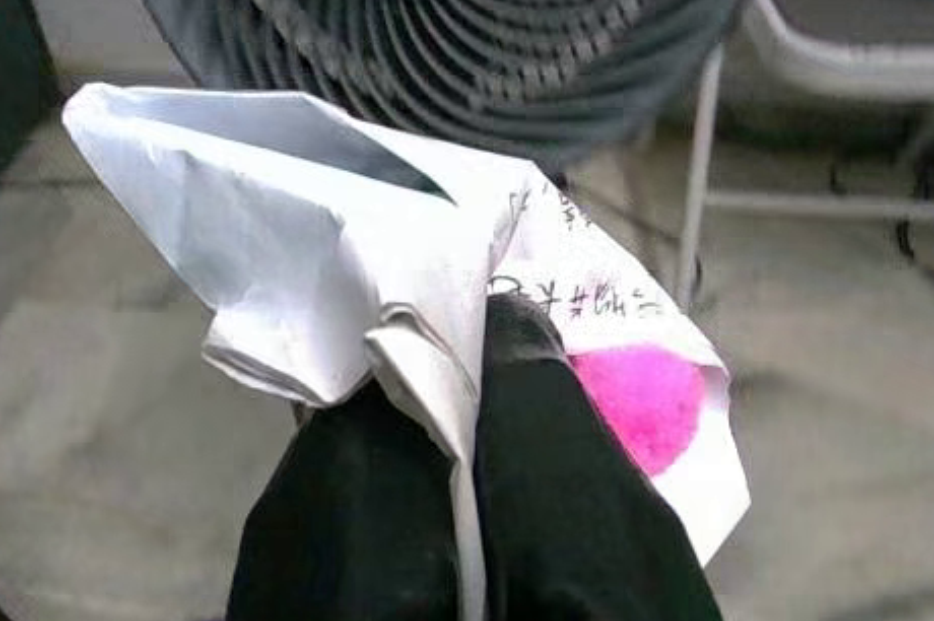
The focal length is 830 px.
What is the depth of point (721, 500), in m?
0.110
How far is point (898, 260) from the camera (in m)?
1.066
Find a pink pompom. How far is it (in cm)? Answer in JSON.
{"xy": [644, 392], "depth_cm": 10.1}
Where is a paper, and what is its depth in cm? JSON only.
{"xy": [344, 242], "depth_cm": 7.2}
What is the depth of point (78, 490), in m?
0.911
